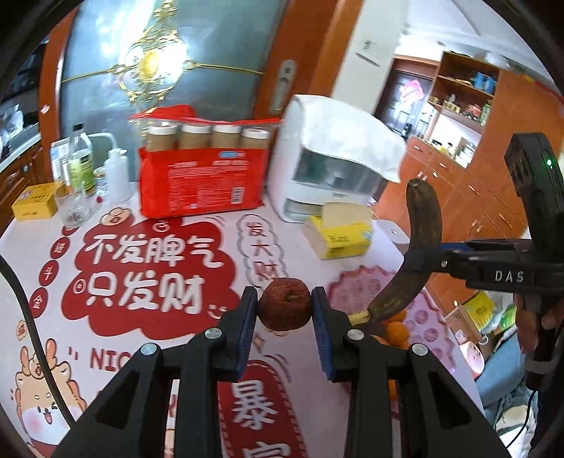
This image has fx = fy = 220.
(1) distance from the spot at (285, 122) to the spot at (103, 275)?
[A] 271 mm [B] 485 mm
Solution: [B]
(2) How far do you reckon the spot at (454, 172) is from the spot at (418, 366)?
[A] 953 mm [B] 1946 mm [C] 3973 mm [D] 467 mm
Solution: [B]
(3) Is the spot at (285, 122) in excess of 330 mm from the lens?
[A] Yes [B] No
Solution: [A]
